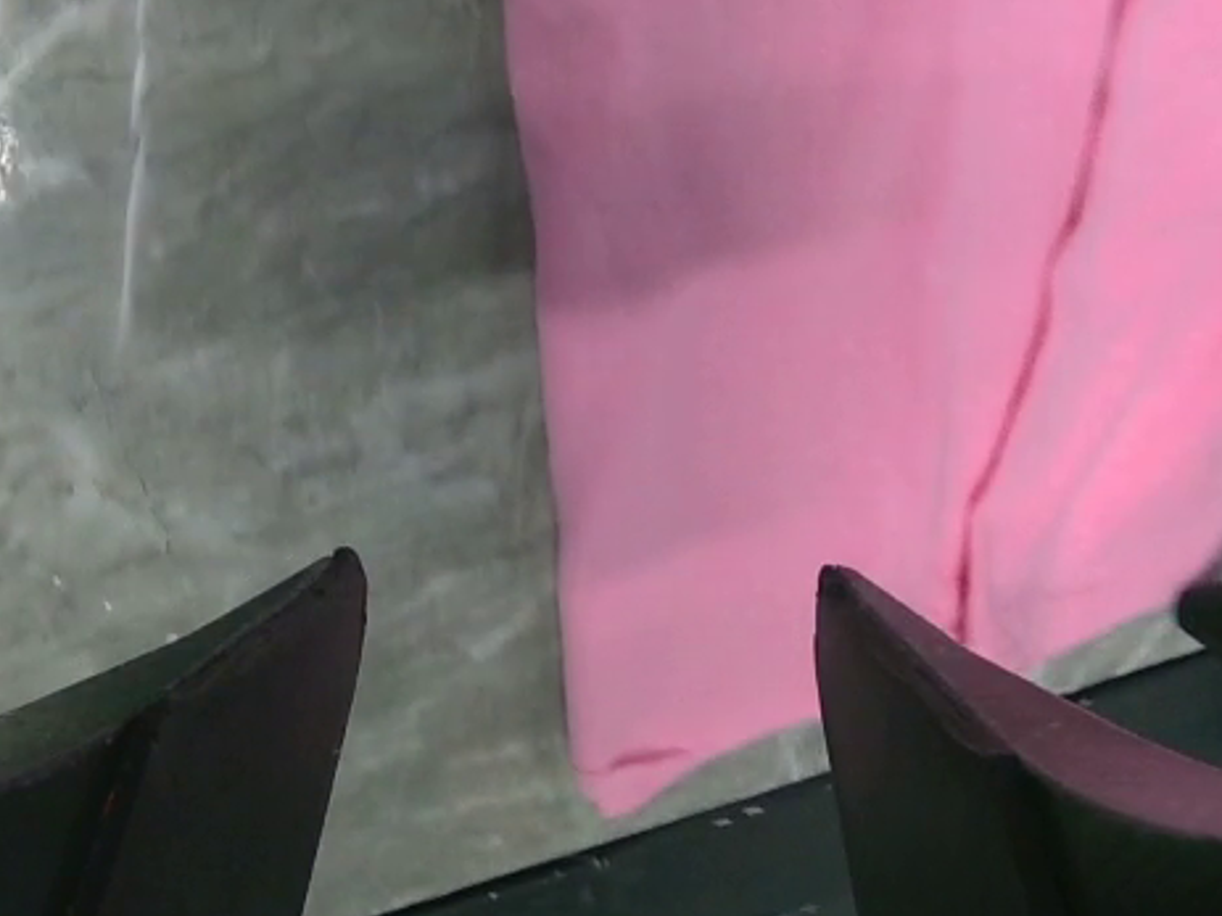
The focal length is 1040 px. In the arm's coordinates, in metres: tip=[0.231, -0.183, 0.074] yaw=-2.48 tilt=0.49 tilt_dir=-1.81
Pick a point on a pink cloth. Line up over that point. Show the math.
Pink cloth: pixel (967, 151)
Going straight down, the gripper lands at: (465, 368)
Gap right in the image: about 0.111 m
Gap up in the image: about 0.032 m
Image right, in the arm's axes = (cos(yaw), sin(yaw)) = (cos(-2.48), sin(-2.48)) = (-0.789, -0.614)
Image up, in the arm's axes = (-sin(yaw), cos(yaw)) = (0.614, -0.789)
Move = gap right * image right + gap up * image up = 0.111 * (-0.789, -0.614) + 0.032 * (0.614, -0.789) = (-0.068, -0.093) m
Goal = tip + move = (0.231, -0.183) + (-0.068, -0.093) = (0.163, -0.276) m
Length of the move = sqrt((-0.068)^2 + (-0.093)^2) = 0.115 m
Lined up before the move (within 0.02 m)? 0.115 >= 0.02, so no
